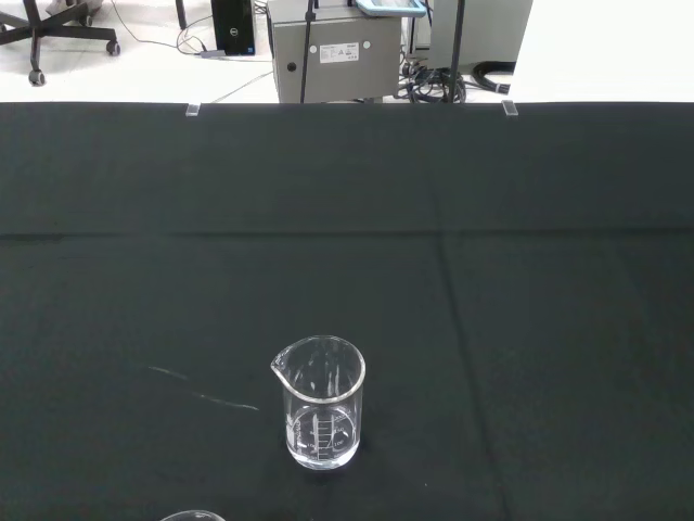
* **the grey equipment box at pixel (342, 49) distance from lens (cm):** 184
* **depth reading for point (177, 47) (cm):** 260
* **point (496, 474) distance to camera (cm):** 56
